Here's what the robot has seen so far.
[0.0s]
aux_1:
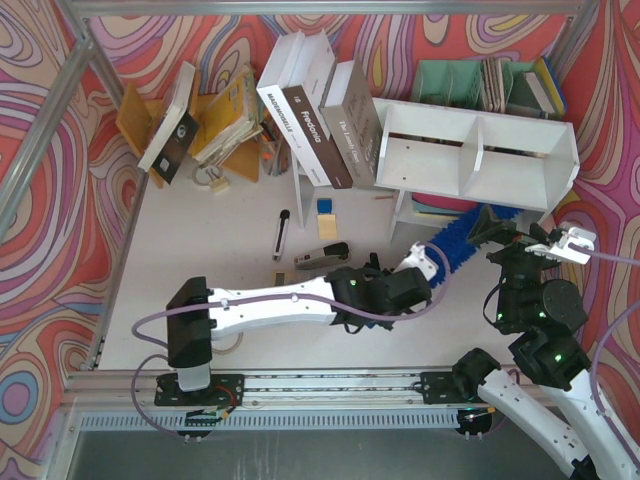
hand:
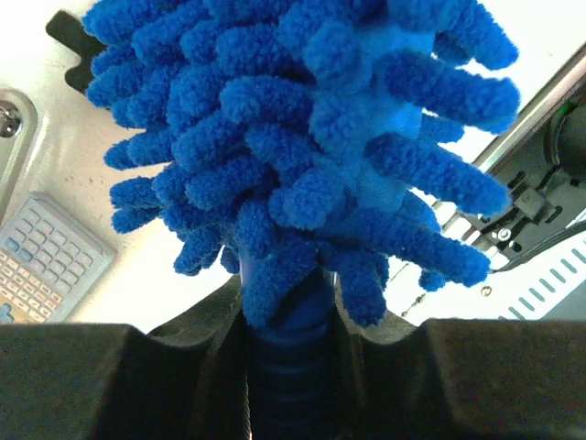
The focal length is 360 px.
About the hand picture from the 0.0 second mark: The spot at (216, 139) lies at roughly 7cm from the camera.
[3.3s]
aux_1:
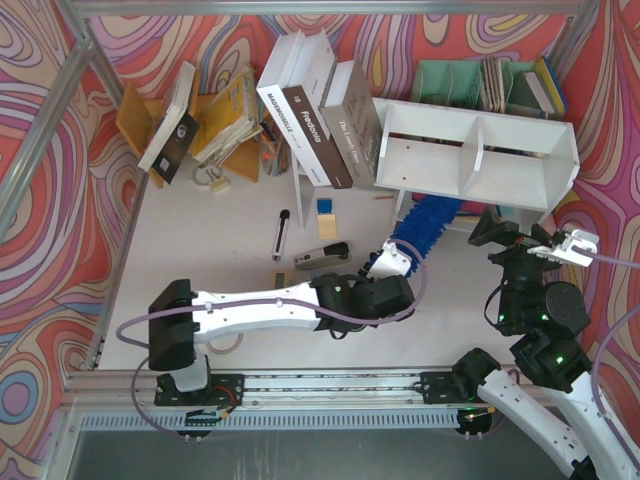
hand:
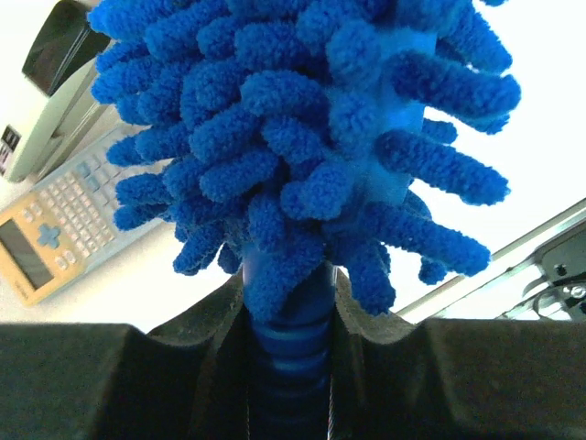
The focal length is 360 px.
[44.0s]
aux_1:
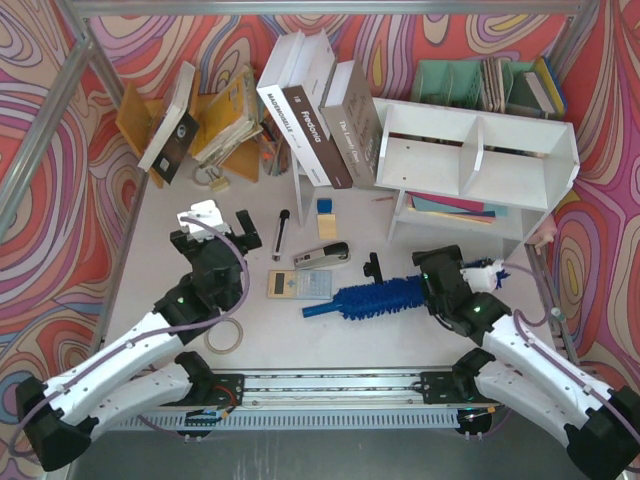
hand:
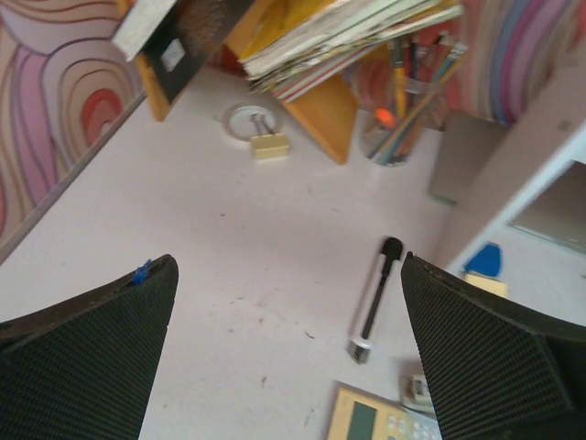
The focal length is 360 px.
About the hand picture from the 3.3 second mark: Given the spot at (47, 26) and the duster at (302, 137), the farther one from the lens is the spot at (47, 26).
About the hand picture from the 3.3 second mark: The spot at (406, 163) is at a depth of 7cm.
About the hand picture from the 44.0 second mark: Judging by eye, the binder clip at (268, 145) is 53cm from the camera.
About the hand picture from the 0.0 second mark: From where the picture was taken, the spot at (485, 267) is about 7cm away.
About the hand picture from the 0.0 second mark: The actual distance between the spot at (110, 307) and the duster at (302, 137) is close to 31cm.
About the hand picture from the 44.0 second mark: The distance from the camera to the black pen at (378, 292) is 42cm.
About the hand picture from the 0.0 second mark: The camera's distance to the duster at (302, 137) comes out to 7cm.
